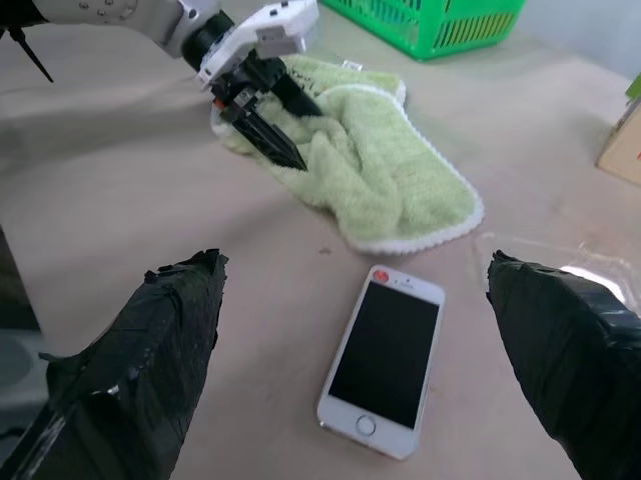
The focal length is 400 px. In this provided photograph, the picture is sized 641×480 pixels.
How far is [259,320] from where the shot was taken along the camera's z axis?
0.242m

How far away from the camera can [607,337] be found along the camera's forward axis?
0.060m

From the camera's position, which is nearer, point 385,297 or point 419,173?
point 385,297

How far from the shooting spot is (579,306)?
0.067 m

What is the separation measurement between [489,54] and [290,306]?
19.87 inches

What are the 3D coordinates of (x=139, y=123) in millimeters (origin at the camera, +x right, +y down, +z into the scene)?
(-164, -109, 365)

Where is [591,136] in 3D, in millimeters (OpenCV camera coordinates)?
(295, -111, 417)

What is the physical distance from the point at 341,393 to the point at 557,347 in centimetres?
15.8

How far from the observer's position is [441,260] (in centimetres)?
28.3

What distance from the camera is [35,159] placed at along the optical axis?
31.9cm

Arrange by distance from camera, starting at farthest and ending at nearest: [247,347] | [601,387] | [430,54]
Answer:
1. [430,54]
2. [247,347]
3. [601,387]

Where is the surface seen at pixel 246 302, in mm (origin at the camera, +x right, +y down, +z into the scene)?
(-43, 39, 250)

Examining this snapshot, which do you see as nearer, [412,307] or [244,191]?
[412,307]

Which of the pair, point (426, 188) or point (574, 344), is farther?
point (426, 188)

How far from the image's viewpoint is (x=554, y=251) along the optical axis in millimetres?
296

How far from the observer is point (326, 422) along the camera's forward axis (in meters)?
0.203

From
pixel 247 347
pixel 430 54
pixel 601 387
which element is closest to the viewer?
pixel 601 387

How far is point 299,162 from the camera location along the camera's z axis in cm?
33.3

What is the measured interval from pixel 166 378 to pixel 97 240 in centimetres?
24.2

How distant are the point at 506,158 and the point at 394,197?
139mm

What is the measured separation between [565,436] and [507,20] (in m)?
0.645

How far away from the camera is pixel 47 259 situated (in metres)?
0.256
